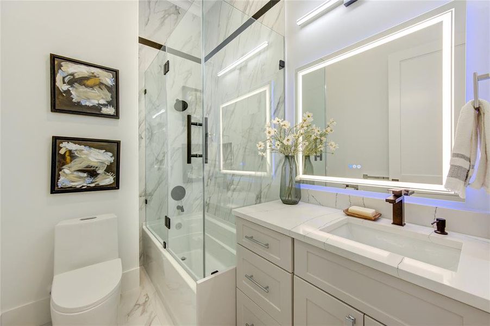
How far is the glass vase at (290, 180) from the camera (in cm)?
157.5
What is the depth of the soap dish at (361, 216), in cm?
118.2
